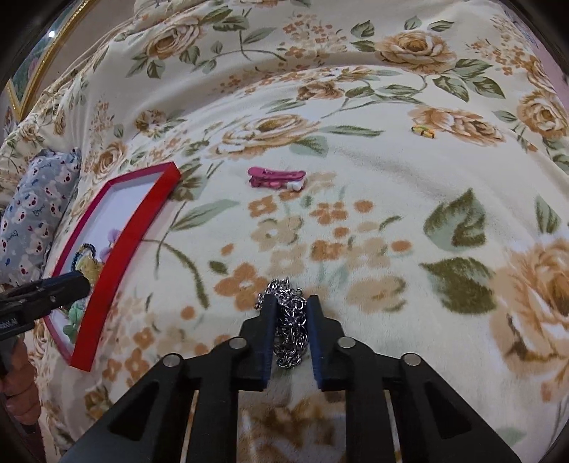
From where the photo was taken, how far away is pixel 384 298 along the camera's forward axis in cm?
11.2

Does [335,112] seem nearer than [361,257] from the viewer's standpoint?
No

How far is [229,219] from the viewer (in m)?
0.191

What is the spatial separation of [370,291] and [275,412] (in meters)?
0.084

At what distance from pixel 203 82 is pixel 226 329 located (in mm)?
527

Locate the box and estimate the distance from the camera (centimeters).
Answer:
(121,249), 18.7 centimeters

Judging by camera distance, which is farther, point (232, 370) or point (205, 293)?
point (205, 293)

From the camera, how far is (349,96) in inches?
11.39

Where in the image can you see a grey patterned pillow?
(32,209)

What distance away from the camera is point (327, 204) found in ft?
0.548

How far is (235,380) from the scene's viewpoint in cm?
6.3

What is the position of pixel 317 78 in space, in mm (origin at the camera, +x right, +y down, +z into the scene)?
(57, -332, 346)

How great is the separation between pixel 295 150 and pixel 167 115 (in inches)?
17.66

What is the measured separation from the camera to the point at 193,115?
41.3 centimetres

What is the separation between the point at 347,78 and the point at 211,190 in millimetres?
340

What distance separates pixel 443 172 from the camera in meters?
0.151

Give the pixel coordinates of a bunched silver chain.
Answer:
[290, 320]

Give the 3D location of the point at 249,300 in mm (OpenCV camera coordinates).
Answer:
(-25, 37, 137)

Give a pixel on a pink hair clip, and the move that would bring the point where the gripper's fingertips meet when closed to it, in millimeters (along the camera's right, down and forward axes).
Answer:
(276,176), offset (-13, -99, 67)

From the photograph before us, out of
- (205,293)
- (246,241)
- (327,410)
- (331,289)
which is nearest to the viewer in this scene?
(327,410)

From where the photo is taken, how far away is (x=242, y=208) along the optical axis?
195 mm
